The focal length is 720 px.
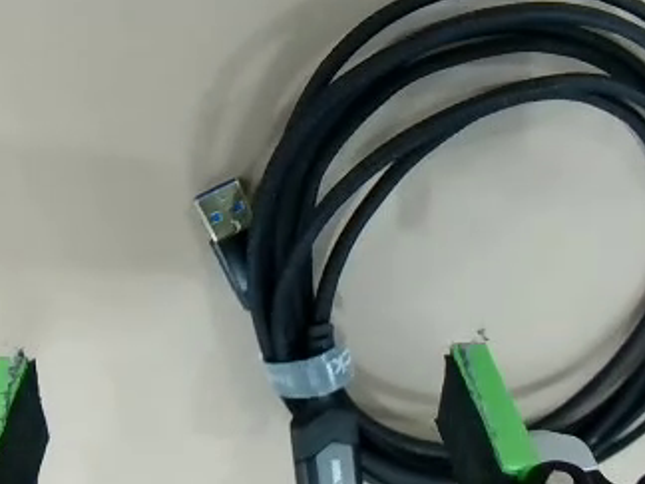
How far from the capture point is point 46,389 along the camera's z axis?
194 millimetres

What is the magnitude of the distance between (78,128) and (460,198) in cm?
9.9

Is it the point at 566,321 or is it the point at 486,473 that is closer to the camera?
the point at 486,473

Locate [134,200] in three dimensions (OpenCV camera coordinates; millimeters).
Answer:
(-47, -10, 175)

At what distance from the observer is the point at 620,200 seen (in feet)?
0.645

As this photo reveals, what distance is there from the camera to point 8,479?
109mm

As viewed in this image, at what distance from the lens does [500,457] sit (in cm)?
10.8

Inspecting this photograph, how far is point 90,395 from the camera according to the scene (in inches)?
7.74

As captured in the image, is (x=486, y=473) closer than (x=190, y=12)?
Yes

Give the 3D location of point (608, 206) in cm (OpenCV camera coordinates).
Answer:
(8.2, -0.9, 19.7)

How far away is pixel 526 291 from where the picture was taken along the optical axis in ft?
0.668

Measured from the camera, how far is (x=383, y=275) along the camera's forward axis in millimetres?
194

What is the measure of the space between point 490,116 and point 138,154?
3.51 inches

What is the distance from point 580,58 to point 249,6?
0.282ft

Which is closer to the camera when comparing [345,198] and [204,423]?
[345,198]

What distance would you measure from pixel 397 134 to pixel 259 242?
42 millimetres

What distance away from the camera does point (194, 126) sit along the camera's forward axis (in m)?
0.169

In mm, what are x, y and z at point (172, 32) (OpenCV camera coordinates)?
(-34, -48, 159)

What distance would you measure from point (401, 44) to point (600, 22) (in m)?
0.053

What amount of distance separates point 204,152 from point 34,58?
0.154 feet

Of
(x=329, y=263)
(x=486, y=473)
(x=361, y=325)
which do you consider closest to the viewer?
(x=486, y=473)

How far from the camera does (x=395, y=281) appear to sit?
19.5 centimetres

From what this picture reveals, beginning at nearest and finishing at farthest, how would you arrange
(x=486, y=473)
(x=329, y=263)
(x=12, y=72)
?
(x=486, y=473) → (x=12, y=72) → (x=329, y=263)
